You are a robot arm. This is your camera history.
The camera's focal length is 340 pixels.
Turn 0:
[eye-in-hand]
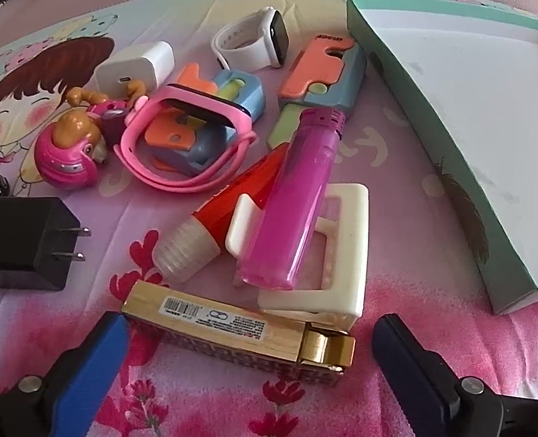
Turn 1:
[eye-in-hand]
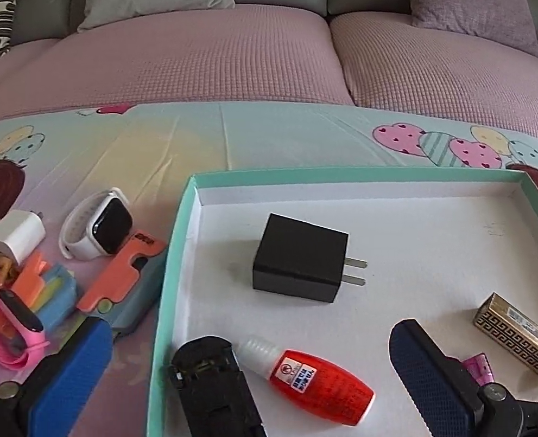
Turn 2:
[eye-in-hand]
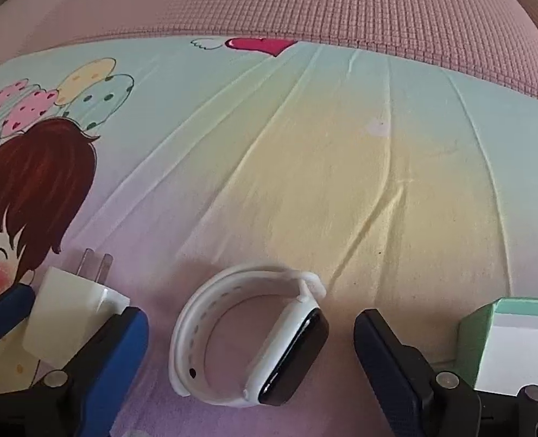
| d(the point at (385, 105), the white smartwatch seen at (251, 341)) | 14.3 cm |
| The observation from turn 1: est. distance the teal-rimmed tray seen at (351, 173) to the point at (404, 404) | 16.1 cm |
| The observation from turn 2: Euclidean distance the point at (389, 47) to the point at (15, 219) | 29.7 cm |
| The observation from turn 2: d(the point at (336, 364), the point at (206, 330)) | 5.2 cm |
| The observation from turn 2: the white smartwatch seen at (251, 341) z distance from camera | 12.7 cm |
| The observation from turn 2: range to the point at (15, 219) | 17.1 cm |
